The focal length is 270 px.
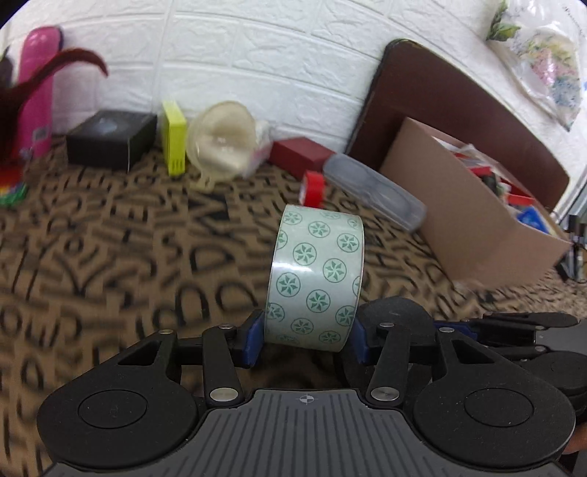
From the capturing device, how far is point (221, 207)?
27.5 cm

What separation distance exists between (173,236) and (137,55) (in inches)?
11.41

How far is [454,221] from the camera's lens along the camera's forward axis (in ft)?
1.013

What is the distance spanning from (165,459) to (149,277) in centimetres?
18.1

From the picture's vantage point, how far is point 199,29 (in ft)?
0.862

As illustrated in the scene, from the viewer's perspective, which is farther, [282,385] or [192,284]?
[192,284]

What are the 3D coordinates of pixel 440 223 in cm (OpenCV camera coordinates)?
(17.9, -3.4, 33.1)

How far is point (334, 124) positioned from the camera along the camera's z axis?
42.0 cm

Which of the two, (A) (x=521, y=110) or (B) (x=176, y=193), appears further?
(A) (x=521, y=110)

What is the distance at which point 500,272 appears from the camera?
11.50 inches

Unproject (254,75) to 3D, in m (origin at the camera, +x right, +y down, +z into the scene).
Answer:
(-0.073, -0.251, 0.336)

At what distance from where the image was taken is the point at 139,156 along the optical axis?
29.3 cm

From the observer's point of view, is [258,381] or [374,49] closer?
[258,381]

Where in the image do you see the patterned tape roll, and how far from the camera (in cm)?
[317, 275], 12.3 cm

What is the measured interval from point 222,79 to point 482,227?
39.4 centimetres

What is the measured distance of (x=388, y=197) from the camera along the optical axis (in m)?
0.356

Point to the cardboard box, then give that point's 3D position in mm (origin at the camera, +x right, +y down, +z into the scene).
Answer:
(473,220), at (200, -34, 280)

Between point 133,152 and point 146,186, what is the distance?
55 mm

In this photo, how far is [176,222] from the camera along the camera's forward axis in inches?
9.44
